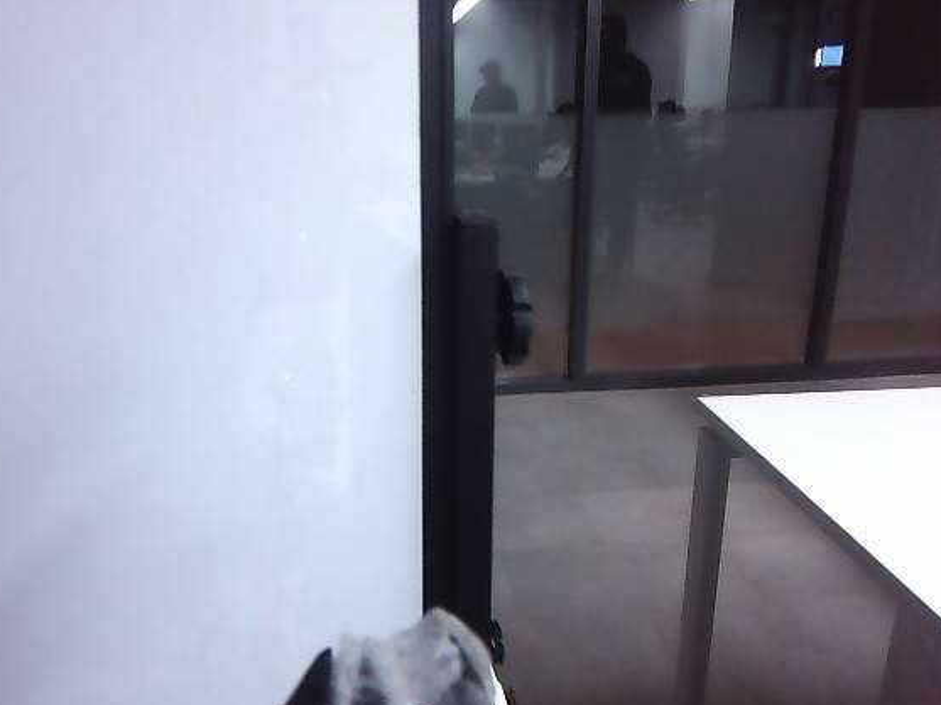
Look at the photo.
Locate the whiteboard @ (x=139, y=296) first; is the dark stand post @ (x=473, y=416) on its left or right side in the image?
Answer:
right
Which direction on screen, down or up, brings the whiteboard @ (x=139, y=296) to the dark stand post @ (x=473, y=416)?
Answer:
down
Getting the black knob @ (x=512, y=316) to the whiteboard @ (x=139, y=296) means moving it which way on screen, right or left?
Answer:
left
Determine whether a 14 centimeters forward translation of the gripper leaves the fingertips short of the point level with the dark stand post @ (x=473, y=416). Return a boolean.
Answer:
true
Does 16 centimeters of forward motion overshoot the black knob @ (x=512, y=316), in terms of where the gripper's fingertips end up? Return a boolean.
Answer:
false
